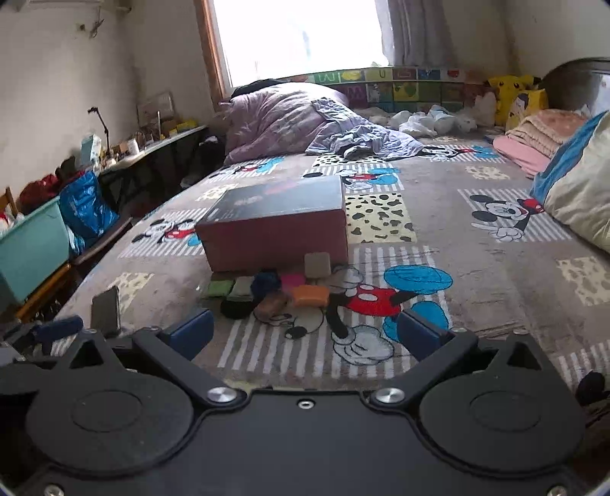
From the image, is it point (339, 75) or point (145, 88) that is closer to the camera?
point (339, 75)

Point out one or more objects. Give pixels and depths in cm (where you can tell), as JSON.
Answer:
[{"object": "teal bin", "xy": [27, 244]}, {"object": "dark-topped red box", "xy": [276, 225], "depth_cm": 49.5}, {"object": "blue bag", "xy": [88, 210], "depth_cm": 111.4}, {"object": "dark flat phone-like slab", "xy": [106, 311], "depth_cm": 48.7}]

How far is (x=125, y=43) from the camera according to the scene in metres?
1.604

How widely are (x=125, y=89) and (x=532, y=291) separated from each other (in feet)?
8.899

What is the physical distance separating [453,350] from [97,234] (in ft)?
5.147

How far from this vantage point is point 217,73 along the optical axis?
5.769 feet

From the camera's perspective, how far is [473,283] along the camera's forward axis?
0.419 metres

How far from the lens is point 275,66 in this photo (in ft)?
5.677

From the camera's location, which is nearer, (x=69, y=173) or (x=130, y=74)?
(x=69, y=173)

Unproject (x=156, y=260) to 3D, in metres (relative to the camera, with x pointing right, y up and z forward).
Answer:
(-0.389, -0.035, 0.663)

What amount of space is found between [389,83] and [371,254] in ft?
5.152

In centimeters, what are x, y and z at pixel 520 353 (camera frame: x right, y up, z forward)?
(6.8, -3.4, 6.6)

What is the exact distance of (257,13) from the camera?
152.7 cm

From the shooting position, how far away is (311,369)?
351 millimetres

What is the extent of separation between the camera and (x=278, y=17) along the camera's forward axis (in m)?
1.527

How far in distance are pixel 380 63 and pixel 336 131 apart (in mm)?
776

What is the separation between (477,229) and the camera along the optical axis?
554 millimetres
